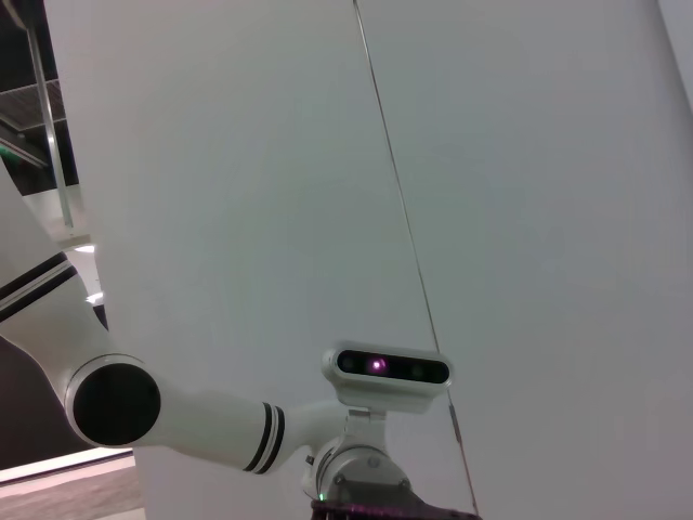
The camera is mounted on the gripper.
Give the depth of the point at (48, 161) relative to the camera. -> about 417.1 cm
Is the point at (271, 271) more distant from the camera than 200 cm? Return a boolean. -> false
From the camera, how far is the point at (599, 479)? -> about 83.2 cm
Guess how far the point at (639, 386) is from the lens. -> about 84.3 cm
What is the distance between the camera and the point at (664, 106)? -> about 87.1 cm
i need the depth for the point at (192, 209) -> about 87.4 cm
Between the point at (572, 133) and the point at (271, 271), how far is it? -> about 43.6 cm
